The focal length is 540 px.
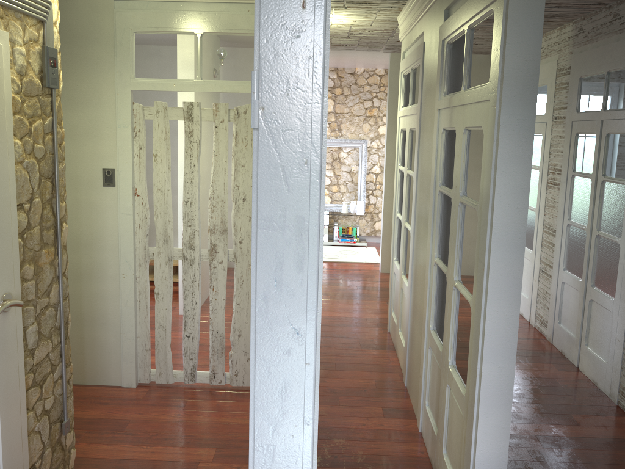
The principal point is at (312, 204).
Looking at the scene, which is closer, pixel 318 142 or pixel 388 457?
pixel 318 142

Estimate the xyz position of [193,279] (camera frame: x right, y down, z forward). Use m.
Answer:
(-0.88, 0.56, 3.96)

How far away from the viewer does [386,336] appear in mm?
5191

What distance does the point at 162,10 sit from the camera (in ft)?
12.1

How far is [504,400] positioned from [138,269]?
270 cm

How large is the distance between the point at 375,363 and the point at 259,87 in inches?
158

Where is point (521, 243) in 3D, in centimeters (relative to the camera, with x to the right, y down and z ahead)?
(84, 16, 218)

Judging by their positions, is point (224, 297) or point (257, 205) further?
point (224, 297)

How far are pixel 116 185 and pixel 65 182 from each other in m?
1.20

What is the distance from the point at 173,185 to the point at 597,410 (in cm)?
560

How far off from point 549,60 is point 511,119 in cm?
382

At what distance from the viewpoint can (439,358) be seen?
3.06 m

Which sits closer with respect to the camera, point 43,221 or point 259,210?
point 259,210

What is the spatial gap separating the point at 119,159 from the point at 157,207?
428mm

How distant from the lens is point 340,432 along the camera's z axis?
351 cm

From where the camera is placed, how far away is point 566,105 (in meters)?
4.98

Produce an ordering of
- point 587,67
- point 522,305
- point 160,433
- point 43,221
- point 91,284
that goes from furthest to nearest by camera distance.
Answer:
1. point 522,305
2. point 587,67
3. point 91,284
4. point 160,433
5. point 43,221

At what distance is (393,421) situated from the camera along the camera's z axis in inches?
144

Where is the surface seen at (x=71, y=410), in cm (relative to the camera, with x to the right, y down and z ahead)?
(-125, 107, 281)

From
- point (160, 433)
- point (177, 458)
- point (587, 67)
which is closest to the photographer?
point (177, 458)

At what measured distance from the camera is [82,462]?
3.13 meters

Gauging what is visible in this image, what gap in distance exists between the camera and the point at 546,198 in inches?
211

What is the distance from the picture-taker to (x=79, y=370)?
405 centimetres
